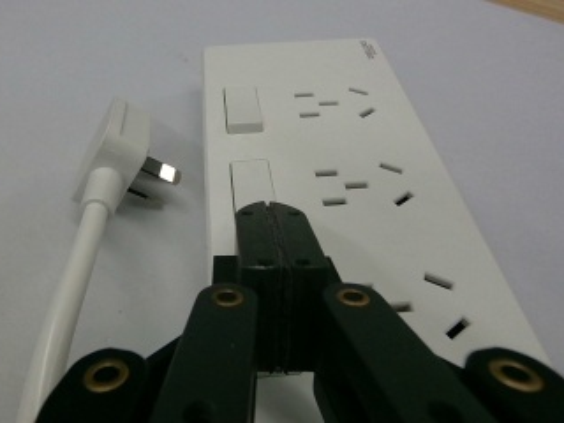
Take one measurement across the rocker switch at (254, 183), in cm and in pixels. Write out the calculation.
Actual size ~ 1.4 cm
Edge pixels: (231, 186), (271, 182)
Size in pixels = sqrt((271 - 231)**2 + (186 - 182)**2) = 40 px
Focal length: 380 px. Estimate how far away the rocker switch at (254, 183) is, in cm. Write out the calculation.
Distance = focal length * actual size / size in pixels = 380 * 1.4 / 40 = 13.3 cm
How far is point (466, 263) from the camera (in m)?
0.110
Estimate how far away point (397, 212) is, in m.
0.122
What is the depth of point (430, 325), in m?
0.100
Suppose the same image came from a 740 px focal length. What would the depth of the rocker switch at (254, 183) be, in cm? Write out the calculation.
Distance = focal length * actual size / size in pixels = 740 * 1.4 / 40 = 25.9 cm
